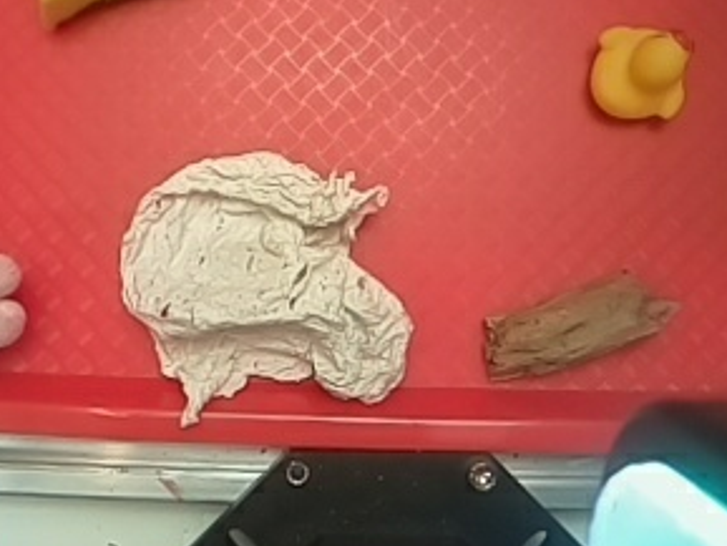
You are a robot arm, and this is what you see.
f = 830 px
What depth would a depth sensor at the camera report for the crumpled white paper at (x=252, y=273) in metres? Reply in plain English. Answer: The camera is 0.280 m from the crumpled white paper at (x=252, y=273).
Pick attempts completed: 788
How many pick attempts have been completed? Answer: 788 pick attempts
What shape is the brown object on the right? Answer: It is long and roughly rectangular, with uneven, ragged ends.
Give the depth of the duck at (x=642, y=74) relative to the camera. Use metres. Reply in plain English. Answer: Roughly 0.294 m.
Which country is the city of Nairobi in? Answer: Kenya
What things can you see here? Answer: There is a crumpled whitish sheet, a yellow rubber duck, a brown wood-like piece, a red surface, part of a yellow object, pale rounded tips at the left edge, and some black and metal parts.
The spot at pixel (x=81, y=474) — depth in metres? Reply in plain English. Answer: Roughly 0.296 m.
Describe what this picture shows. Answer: A close view from above shows several loose items spread over a red textured surface, with a metal rail and black hardware along the bottom.
